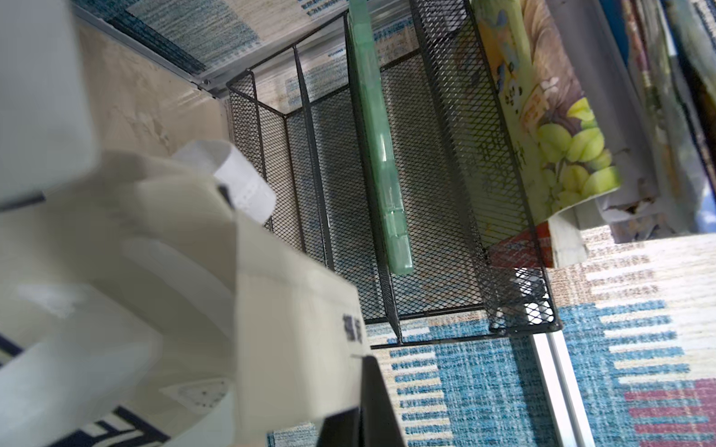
the spot at 561,127 further than 400 millimetres from cam
(Y/N)
Answer:
N
the spot at 664,296 further than 500 millimetres from cam
(Y/N)
Answer:
N
the spot at 289,137 further than 1000 millimetres from cam
(Y/N)
Answer:
N
the spot at 333,245 further than 990 millimetres from cam
(Y/N)
Answer:
N
